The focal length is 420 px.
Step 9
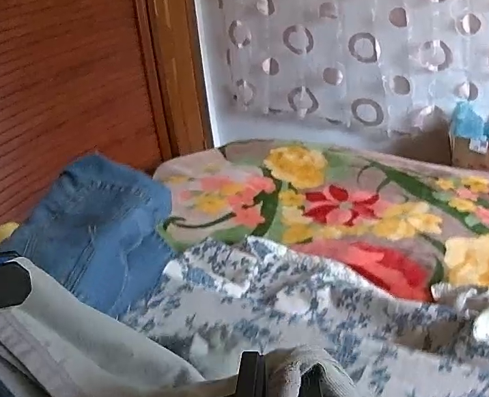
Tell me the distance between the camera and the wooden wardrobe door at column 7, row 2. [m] ~0.76 metres
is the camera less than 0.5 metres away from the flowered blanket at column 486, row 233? No
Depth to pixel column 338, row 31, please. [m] ~1.88 metres
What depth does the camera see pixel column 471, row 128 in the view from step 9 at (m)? ~1.62 metres
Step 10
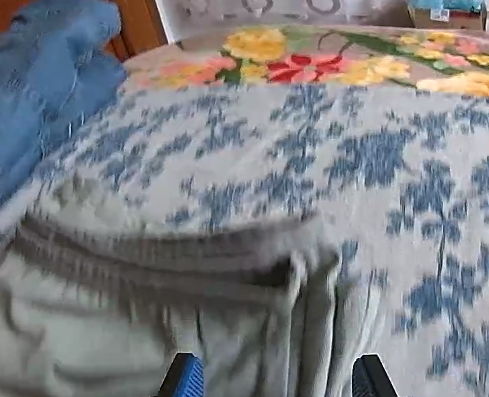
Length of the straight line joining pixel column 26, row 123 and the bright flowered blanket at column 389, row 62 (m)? ~0.87 metres
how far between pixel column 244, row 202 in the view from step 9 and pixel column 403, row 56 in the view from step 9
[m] ~1.20 metres
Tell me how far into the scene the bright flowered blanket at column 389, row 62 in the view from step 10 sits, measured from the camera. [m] ~0.96 metres
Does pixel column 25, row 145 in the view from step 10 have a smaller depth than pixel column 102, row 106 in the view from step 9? Yes
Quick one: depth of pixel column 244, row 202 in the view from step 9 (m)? ~1.06 metres
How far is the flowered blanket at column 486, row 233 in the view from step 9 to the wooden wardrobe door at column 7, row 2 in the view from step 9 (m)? ~1.19 metres
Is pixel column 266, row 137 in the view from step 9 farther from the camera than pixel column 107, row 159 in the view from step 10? Yes
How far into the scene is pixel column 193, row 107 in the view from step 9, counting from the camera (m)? ~2.30 metres
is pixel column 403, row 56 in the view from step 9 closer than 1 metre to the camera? No
